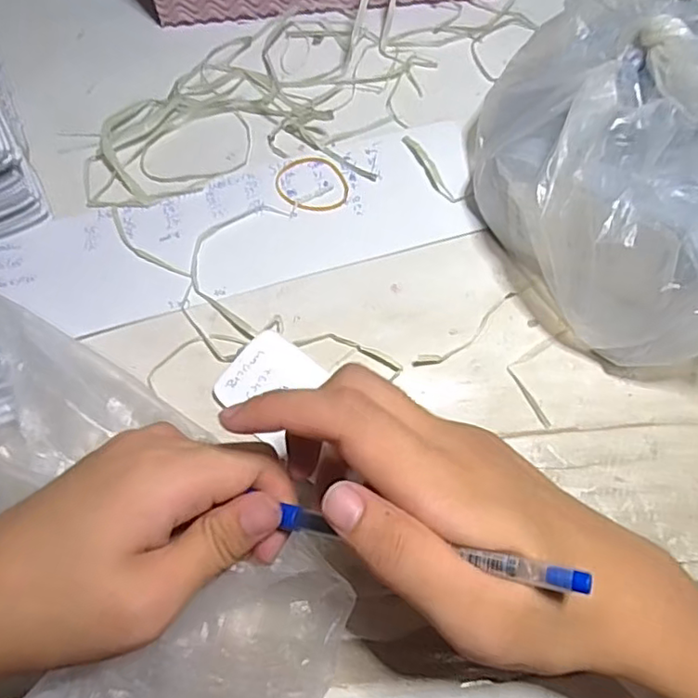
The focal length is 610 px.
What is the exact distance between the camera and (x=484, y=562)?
0.198 m

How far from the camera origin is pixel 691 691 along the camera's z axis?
0.689 ft

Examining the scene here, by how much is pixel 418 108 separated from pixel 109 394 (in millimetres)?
283

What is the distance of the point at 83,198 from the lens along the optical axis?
0.395 metres

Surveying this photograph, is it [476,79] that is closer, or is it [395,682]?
[395,682]

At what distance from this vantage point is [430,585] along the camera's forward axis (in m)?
0.192

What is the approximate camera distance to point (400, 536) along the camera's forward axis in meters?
0.196

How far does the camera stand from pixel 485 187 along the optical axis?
0.364m

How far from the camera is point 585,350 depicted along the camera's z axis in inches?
14.11

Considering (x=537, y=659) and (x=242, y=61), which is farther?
(x=242, y=61)

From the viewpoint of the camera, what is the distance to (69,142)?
0.415 metres

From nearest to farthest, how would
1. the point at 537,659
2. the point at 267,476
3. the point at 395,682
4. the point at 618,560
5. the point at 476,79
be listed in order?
the point at 537,659 < the point at 618,560 < the point at 267,476 < the point at 395,682 < the point at 476,79

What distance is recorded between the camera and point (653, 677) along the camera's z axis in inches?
8.21

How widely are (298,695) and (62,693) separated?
0.094 meters

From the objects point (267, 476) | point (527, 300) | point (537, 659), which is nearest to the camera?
point (537, 659)

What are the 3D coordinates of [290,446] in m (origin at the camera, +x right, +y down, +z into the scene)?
(-0.025, 0.042, 0.258)

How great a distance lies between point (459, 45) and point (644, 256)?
25.1cm

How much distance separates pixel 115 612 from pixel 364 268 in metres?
0.239

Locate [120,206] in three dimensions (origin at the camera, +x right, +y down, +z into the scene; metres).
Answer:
(-0.148, -0.092, 0.392)

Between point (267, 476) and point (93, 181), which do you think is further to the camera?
point (93, 181)

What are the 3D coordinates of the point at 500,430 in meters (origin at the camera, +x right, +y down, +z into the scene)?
(0.084, 0.045, 0.337)

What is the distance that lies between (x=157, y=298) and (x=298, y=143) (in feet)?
0.478

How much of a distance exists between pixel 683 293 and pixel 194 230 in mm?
278
